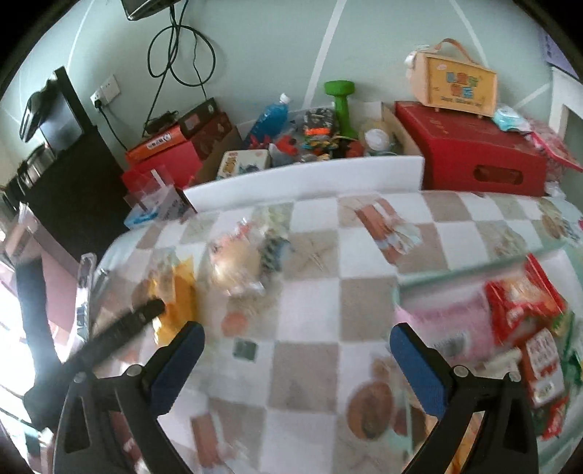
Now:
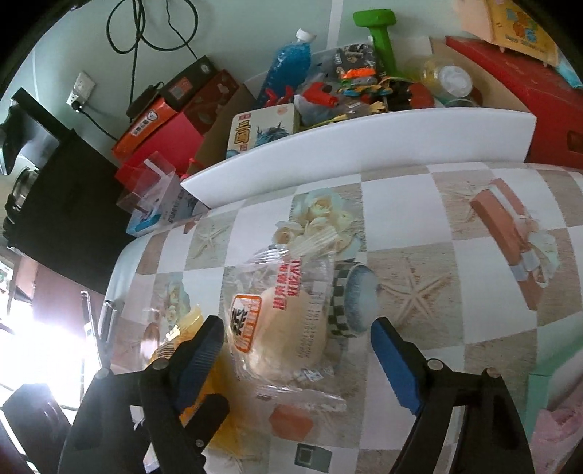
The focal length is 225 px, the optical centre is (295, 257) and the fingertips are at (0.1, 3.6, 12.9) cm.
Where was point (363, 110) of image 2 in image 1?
[312, 159]
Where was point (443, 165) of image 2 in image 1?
[350, 192]
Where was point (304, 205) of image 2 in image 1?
[260, 212]
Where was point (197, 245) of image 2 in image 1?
[190, 230]
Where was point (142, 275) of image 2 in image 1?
[140, 249]
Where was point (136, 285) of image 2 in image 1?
[134, 256]
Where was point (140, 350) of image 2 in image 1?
[130, 299]
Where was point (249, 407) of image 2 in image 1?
[208, 318]
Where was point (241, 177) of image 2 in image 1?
[224, 193]
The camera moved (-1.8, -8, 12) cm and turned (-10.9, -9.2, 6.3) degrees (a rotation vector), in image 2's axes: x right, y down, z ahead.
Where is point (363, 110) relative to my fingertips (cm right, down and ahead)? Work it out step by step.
In image 1: (312, 159)
Lens distortion: too large to triangulate
Estimated depth ≈ 22.4 cm
Right of the camera ≈ 8.4 cm
Down from the camera ≈ -18.1 cm
Offset = (right, down, depth) - fingertips = (8.4, -18.1, 22.4) - (0.1, 3.6, 12.9) = (8.3, -21.7, 9.5) cm
Between the fingers? no
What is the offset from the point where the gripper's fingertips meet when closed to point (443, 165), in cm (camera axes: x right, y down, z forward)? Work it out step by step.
In image 1: (350, 192)
Lens distortion: too large to triangulate
Estimated depth ≈ 15.6 cm
Right of the camera ≈ 13.3 cm
Down from the camera ≈ -8.2 cm
Offset = (right, down, depth) - fingertips = (13.3, -8.2, 15.6) - (0.1, 3.6, 12.9) = (13.2, -11.8, 2.7) cm
Between the fingers? no
